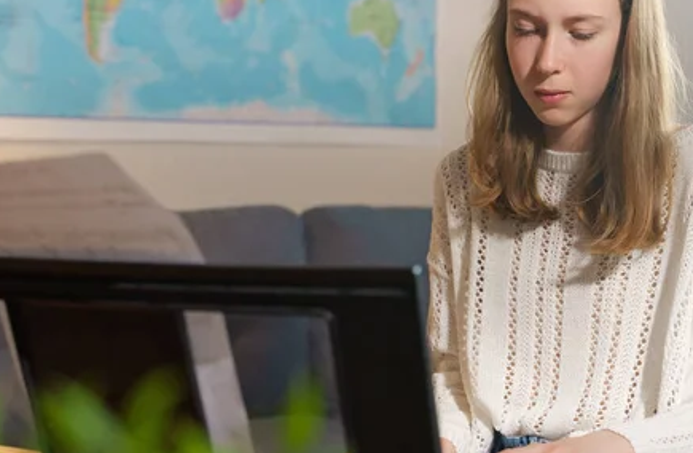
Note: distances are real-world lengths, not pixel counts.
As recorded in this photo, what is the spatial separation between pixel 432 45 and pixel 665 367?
7.52ft

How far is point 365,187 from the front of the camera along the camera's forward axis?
11.0 feet

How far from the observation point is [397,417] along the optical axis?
1.57 feet

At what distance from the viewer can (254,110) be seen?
3.20m

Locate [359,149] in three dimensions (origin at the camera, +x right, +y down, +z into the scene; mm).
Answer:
(35, -212, 3361)

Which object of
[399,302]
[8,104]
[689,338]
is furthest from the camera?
[8,104]

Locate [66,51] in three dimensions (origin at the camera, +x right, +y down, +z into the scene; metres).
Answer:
(-0.67, -0.42, 2.93)

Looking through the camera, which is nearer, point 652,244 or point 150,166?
point 652,244

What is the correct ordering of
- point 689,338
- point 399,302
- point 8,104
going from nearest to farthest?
point 399,302 < point 689,338 < point 8,104

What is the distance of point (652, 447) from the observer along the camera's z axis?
1106 millimetres

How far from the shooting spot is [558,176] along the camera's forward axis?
1.38 metres

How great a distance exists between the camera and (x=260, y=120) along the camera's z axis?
126 inches

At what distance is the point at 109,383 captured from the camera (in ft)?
1.67

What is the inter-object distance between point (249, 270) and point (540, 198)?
3.07ft

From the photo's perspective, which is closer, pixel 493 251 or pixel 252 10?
pixel 493 251

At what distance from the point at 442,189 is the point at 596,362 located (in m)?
0.27

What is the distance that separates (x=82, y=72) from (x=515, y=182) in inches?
71.9

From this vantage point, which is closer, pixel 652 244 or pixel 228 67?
pixel 652 244

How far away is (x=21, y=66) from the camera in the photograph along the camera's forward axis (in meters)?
2.87

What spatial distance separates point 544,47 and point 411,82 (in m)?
2.18

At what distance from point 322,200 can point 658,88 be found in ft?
6.71

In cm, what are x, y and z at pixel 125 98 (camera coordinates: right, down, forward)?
(-54, -32, 302)

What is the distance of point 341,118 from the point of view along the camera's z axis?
10.9ft
